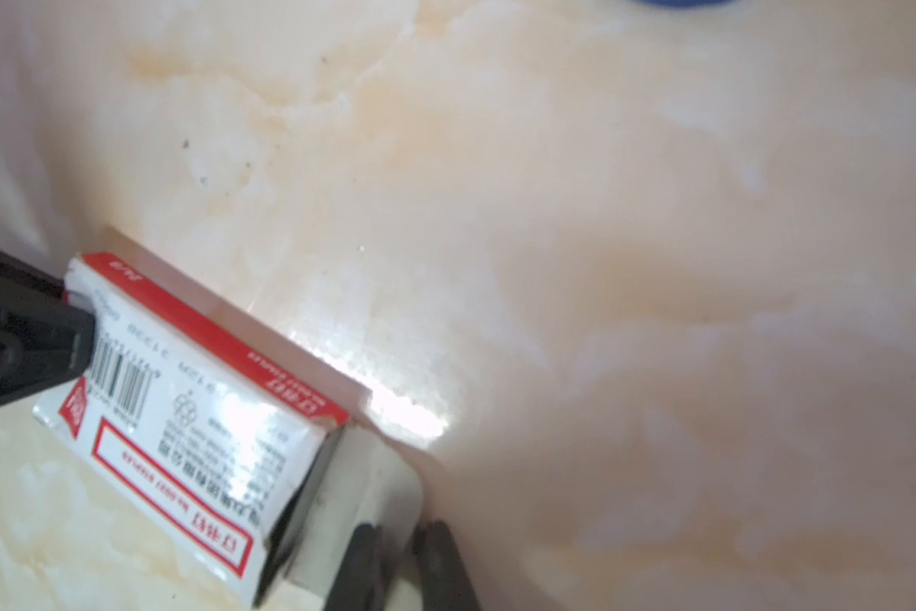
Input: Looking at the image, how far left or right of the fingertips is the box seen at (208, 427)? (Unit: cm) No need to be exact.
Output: The horizontal offset in the image from the tool tip to the box seen at (208, 427) is 4 cm left.
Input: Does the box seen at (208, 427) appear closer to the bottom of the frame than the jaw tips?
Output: No.
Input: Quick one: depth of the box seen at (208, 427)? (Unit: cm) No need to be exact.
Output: Seen from the camera, the box seen at (208, 427) lies at a depth of 10 cm.
